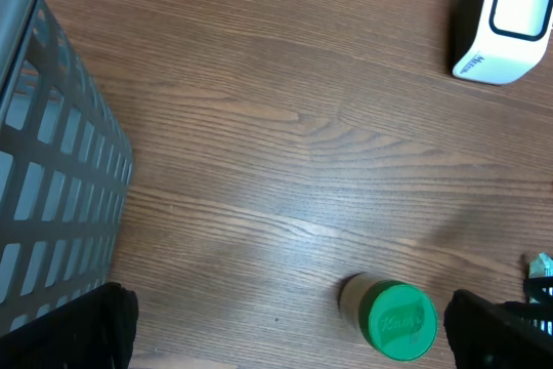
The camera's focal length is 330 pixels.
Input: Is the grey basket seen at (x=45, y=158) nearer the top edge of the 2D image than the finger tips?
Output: Yes
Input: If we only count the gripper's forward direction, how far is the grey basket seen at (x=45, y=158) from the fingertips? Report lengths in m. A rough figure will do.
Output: About 0.07 m
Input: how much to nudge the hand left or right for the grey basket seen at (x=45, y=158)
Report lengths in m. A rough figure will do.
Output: 0.11 m to the left
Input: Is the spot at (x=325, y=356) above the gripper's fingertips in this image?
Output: No
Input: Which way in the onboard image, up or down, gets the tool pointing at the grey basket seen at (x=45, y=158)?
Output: Up
